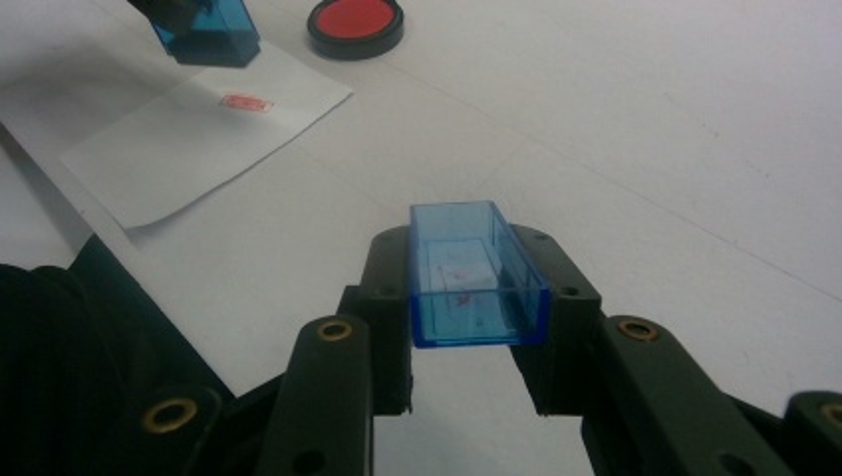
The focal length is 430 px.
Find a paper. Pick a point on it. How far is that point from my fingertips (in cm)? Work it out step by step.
Where the fingertips would meet: pixel (454, 262), depth: about 11.2 cm
Paper: pixel (199, 139), depth: about 25.9 cm
Ahead = object depth - fingertip depth = 25.9 - 11.2 = 14.7 cm
Right of the fingertips: about -14.2 cm
Down from the fingertips: about -6.5 cm
Total distance = sqrt(ahead^2 + right^2 + down^2) = sqrt(14.7^2 + (-14.2)^2 + (-6.5)^2) = 21.4 cm
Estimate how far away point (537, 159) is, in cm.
24.1
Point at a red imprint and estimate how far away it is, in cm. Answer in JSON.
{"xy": [245, 104], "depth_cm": 27.6}
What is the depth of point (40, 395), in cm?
20.5
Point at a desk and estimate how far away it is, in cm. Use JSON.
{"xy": [644, 129], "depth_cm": 25.1}
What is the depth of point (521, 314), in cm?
7.7
